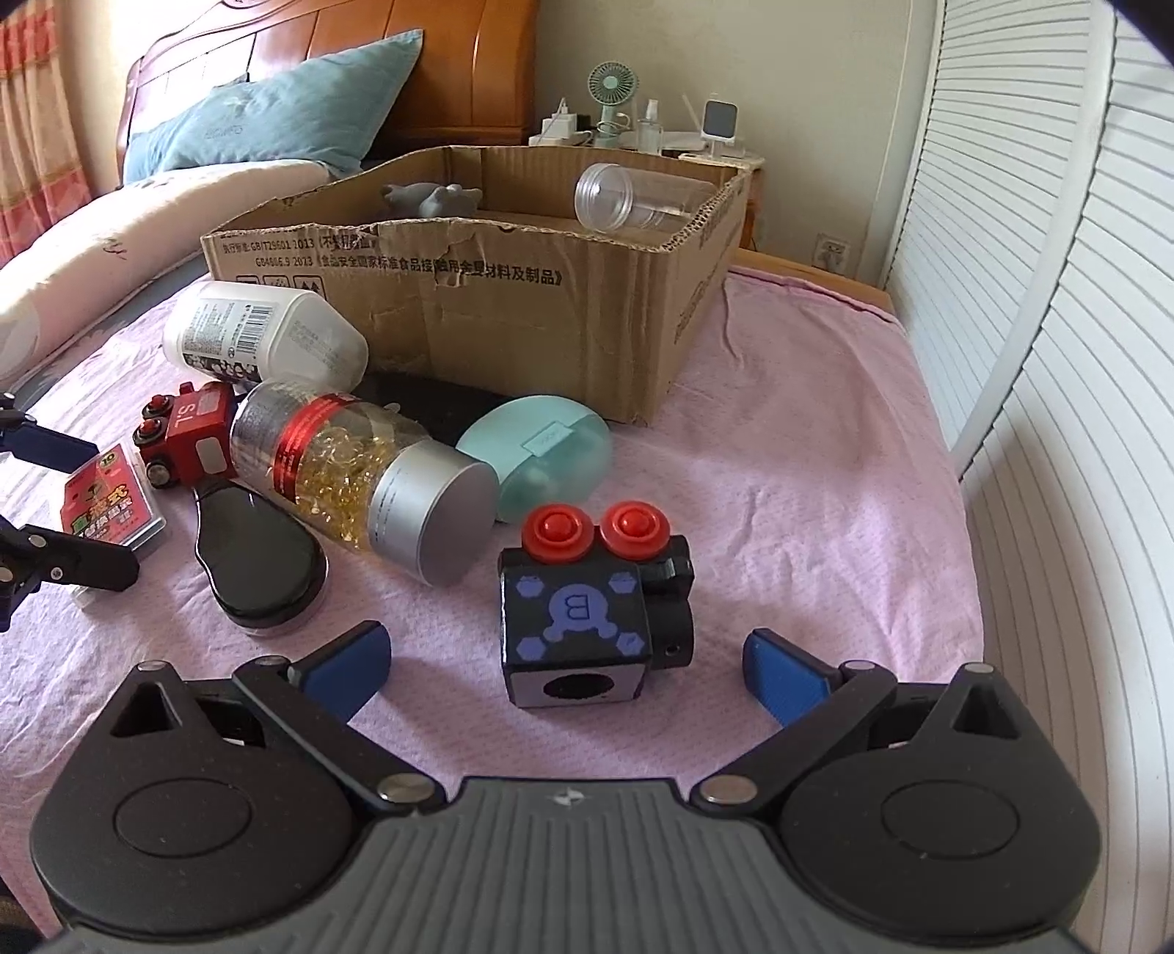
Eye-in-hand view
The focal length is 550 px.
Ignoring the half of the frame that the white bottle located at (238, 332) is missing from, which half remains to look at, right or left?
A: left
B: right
A
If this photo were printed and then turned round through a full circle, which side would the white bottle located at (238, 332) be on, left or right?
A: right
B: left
B
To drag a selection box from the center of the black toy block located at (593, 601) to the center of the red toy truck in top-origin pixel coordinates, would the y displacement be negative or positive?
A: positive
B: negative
B
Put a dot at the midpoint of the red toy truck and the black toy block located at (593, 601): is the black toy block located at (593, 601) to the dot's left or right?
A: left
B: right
B
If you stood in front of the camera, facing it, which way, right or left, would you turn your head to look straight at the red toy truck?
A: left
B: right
B
